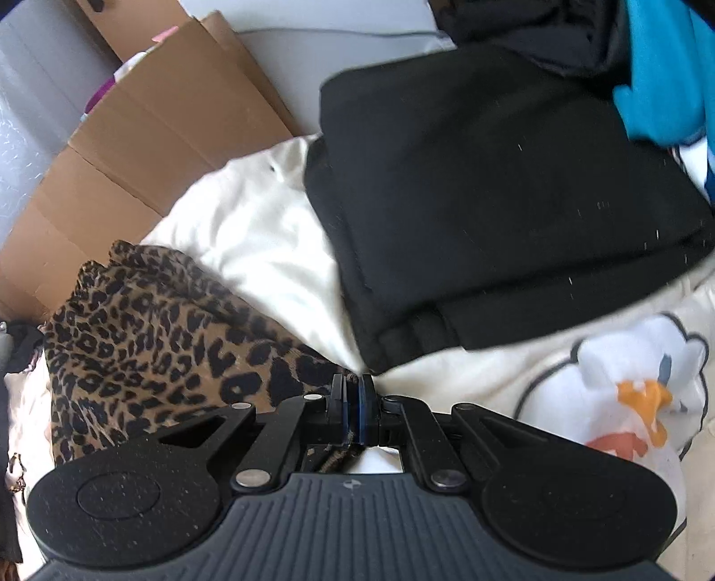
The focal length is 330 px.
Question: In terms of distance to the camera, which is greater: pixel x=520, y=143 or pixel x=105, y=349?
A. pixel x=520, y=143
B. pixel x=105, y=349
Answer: B

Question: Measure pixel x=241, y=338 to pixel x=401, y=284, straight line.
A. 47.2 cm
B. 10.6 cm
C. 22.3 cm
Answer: B

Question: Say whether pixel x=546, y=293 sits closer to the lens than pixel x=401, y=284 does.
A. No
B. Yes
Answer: B

